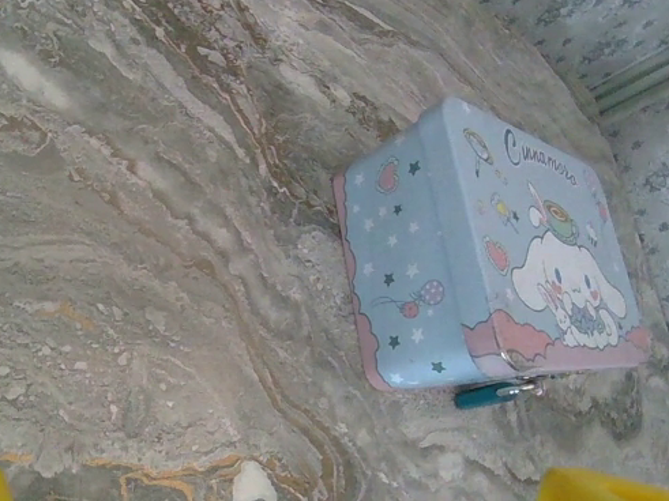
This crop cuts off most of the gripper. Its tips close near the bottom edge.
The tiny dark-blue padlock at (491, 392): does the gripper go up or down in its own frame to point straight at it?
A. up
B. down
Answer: B. down
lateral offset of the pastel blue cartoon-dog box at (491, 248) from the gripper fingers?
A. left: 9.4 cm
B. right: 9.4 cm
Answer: B. right: 9.4 cm
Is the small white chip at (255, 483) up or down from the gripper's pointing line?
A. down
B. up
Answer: A. down
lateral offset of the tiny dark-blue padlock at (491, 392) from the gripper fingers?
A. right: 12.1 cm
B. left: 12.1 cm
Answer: A. right: 12.1 cm
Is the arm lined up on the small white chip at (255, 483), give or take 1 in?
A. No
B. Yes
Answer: A. No
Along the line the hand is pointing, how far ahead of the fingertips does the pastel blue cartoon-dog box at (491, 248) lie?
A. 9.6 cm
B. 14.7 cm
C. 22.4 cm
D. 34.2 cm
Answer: B. 14.7 cm
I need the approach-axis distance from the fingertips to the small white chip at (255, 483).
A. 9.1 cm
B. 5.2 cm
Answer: A. 9.1 cm
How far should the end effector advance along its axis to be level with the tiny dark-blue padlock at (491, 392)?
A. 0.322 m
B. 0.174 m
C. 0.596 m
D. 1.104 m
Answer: B. 0.174 m
